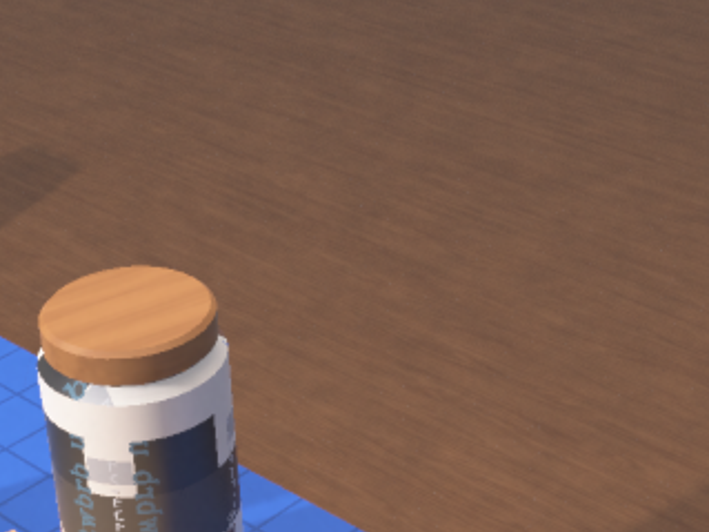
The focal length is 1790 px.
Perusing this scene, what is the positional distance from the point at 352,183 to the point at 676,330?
1.959ft

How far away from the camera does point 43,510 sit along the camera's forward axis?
0.79m

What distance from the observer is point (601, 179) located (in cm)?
261.8

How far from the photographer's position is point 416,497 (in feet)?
6.42

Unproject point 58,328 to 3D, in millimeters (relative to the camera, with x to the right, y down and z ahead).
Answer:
(-107, 23, 646)

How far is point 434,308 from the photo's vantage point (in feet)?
7.59

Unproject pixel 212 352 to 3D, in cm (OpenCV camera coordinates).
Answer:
(-5.2, 3.2, 65.9)

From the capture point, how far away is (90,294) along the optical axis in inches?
26.26

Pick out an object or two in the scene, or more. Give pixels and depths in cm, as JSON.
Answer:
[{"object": "jar", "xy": [143, 457], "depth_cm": 64.8}]

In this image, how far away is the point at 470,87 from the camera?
9.593ft

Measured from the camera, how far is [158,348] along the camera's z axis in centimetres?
63.4

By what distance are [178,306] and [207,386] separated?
32mm

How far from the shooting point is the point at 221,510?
0.68m
